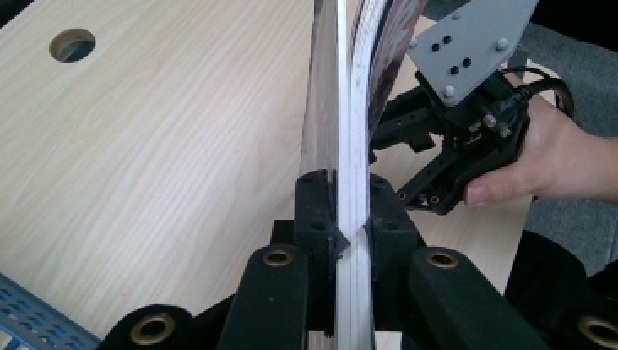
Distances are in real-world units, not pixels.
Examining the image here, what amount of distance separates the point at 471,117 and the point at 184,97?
0.293m

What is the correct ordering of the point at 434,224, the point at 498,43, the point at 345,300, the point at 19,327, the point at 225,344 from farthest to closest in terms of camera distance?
the point at 434,224, the point at 19,327, the point at 498,43, the point at 345,300, the point at 225,344

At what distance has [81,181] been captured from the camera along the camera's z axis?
13.81 inches

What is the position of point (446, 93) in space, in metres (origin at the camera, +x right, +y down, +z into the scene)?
(0.078, -0.046, 0.207)

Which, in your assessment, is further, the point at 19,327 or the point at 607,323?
the point at 19,327

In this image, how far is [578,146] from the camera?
9.89 inches

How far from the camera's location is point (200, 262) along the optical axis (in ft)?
1.063

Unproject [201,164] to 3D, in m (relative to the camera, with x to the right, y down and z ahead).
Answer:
(-0.106, -0.010, 0.364)

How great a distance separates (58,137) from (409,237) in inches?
15.87

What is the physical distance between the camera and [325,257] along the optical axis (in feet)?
0.264

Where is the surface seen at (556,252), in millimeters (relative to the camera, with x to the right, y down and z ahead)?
(279, 88, 408)

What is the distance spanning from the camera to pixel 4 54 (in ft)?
1.345

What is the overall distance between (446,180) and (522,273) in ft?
0.739

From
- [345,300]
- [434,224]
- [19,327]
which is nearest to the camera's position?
[345,300]

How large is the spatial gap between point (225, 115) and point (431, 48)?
0.235m

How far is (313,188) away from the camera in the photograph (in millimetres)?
102

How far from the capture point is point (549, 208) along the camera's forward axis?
3.636ft

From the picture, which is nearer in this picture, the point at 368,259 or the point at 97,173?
the point at 368,259

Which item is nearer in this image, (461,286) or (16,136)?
(461,286)

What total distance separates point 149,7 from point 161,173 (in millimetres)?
226

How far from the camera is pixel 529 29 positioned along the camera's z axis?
53.65 inches

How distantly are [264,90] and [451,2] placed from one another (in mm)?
1239

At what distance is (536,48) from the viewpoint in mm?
1327
